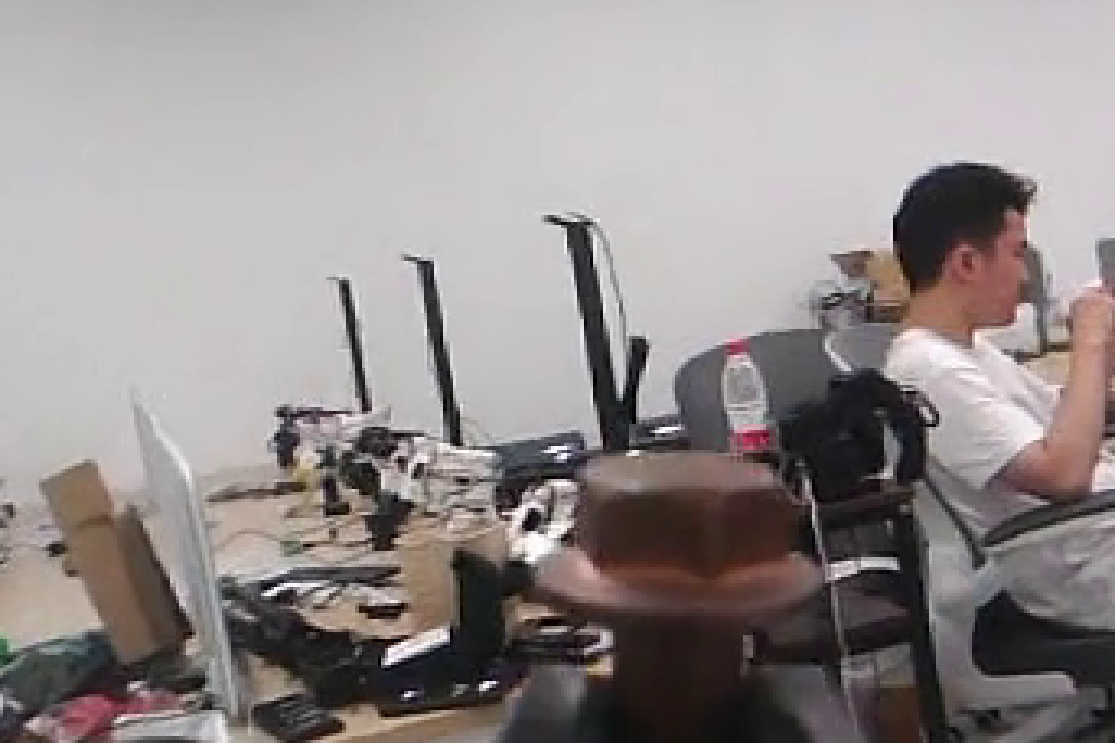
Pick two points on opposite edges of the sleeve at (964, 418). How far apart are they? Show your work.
True size ~ 18.7 cm
Opposite edges: (923, 376), (1008, 462)
Size in the image = sqrt((1008 - 923)**2 + (462 - 376)**2) = 121 px
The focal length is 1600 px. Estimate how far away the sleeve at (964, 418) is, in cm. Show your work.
Distance from the camera = focal length * true size / size in the image = 1600 * 18.7 / 121 = 247.3 cm
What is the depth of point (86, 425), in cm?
433.0
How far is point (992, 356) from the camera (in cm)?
261.6
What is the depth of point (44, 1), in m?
4.309
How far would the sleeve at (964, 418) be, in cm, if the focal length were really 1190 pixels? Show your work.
Distance from the camera = focal length * true size / size in the image = 1190 * 18.7 / 121 = 183.9 cm
